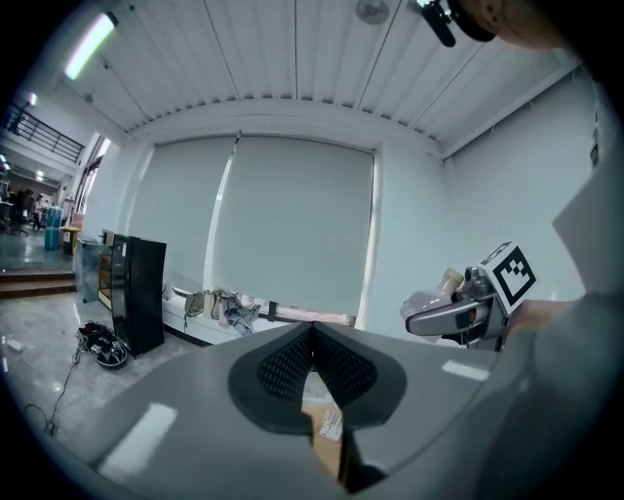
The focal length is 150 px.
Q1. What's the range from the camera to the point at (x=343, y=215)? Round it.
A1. Around 1.5 m

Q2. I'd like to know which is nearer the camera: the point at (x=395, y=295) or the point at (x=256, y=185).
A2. The point at (x=395, y=295)

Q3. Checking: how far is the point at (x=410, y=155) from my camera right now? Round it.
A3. Around 1.4 m

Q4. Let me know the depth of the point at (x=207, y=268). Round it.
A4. Around 1.5 m

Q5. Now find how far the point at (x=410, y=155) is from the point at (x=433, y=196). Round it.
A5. Around 0.6 m

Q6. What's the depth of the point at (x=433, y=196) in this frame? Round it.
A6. Around 1.4 m

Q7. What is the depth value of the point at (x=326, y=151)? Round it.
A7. Around 1.6 m

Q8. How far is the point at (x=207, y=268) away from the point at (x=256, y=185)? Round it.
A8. Around 1.1 m

